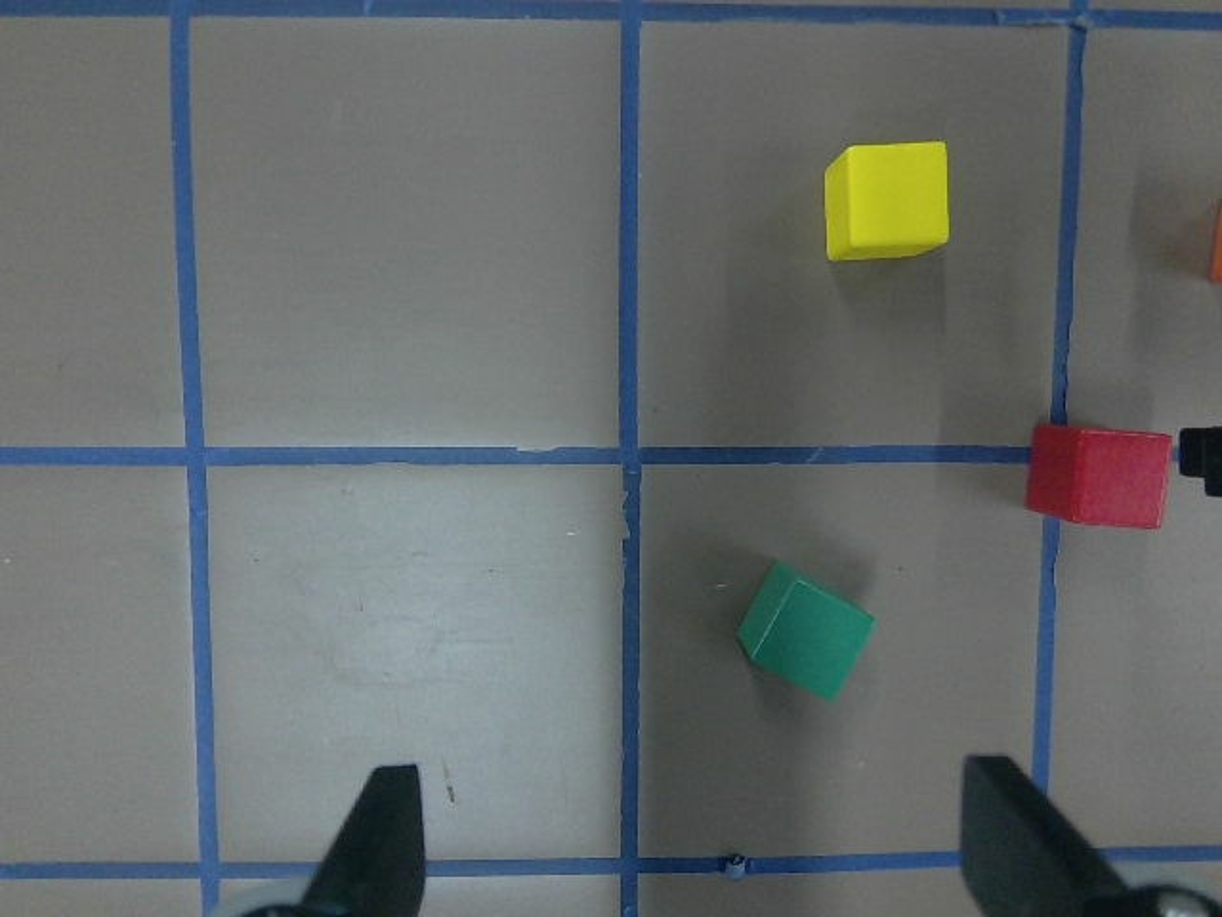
Checking: how far is the green block at pixel [804, 631] from my camera right now, in centimetres? Format: JSON
Answer:
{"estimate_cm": 45}
For a two-finger grasp, how wide is the green block at pixel [804, 631], in centimetres? Format: JSON
Answer:
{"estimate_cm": 6}
